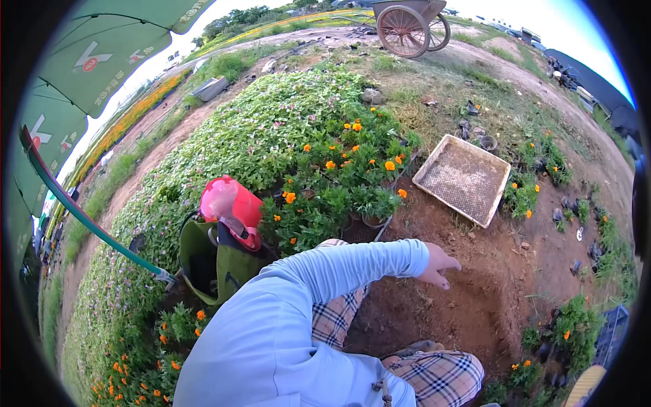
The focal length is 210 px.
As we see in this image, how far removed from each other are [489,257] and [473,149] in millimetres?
631

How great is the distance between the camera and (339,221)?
2.689 feet

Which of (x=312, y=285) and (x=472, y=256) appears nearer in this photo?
(x=312, y=285)

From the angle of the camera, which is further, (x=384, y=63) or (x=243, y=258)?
(x=384, y=63)

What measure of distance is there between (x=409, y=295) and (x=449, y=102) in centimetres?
138.6

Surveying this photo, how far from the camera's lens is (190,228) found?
76.0cm

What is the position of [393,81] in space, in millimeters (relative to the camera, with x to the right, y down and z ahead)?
(533, -1063, 1448)

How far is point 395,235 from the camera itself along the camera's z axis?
854mm

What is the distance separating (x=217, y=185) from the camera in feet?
2.78

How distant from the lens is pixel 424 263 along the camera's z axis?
0.30 metres

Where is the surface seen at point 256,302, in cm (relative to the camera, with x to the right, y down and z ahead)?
(-8.0, 10.3, 20.5)

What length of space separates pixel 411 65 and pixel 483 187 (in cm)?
156.4

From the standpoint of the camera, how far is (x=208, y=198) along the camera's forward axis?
82.2 cm

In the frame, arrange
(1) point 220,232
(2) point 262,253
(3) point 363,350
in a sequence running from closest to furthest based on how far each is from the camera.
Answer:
1. (3) point 363,350
2. (1) point 220,232
3. (2) point 262,253

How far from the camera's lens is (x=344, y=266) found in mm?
317

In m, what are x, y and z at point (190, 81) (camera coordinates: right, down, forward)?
(-4.033, -3.723, 4.215)

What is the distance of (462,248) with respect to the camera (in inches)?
27.14

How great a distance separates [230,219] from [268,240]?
0.829 feet

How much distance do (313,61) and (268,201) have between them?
2106mm

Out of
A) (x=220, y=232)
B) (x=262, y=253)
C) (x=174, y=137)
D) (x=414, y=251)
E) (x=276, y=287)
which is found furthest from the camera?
(x=174, y=137)

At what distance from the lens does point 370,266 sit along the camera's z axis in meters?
0.31

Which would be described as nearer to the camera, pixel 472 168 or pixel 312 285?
pixel 312 285

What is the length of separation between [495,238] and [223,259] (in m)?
1.15
